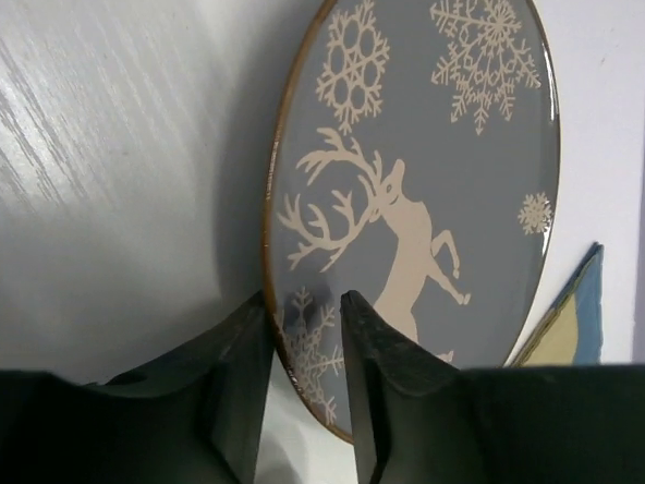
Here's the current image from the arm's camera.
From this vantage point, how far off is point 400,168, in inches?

6.7 inches

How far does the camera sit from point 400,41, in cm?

15.3 centimeters

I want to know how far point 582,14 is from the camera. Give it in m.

0.318 meters

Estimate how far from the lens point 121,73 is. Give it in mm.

109 millimeters

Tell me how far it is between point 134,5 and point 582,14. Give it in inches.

13.2 inches

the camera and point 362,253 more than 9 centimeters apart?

yep

